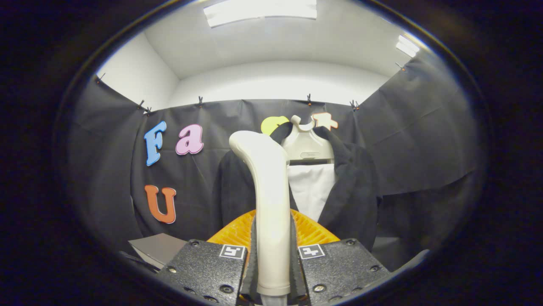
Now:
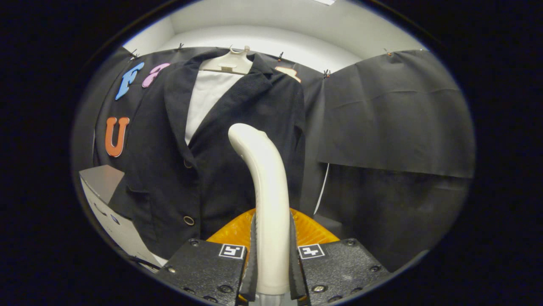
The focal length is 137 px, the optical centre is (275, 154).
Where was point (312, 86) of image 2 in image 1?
[348, 124]
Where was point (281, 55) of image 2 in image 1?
[309, 98]
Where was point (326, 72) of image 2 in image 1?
[352, 103]
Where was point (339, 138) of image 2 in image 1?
[388, 171]
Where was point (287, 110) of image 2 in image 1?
[377, 181]
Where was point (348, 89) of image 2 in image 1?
[383, 121]
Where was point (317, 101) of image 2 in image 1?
[357, 138]
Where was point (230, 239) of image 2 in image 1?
on the gripper
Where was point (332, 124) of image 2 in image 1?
[379, 158]
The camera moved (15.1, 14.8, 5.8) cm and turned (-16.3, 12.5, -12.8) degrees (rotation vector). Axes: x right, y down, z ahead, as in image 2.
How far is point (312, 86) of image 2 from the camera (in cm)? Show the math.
Match in image 1: (348, 124)
Lens distortion: too large to triangulate
Estimated depth ≈ 82.8 cm
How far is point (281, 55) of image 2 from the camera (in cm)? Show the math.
Match in image 1: (309, 98)
Lens distortion: too large to triangulate
Estimated depth ≈ 73.6 cm
